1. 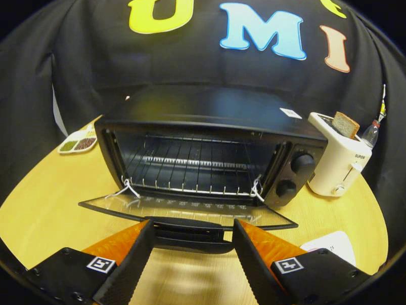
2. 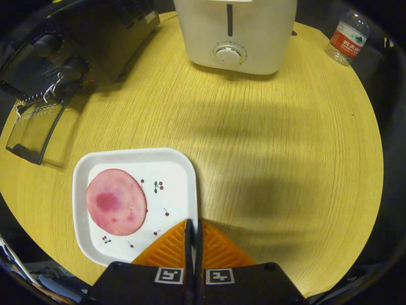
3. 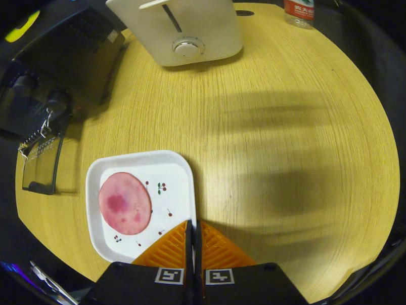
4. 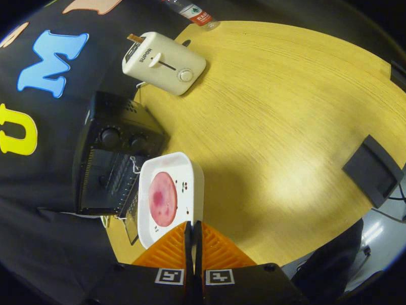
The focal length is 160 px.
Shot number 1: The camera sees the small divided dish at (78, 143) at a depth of 41cm.
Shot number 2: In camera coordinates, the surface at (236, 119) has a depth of 17cm.
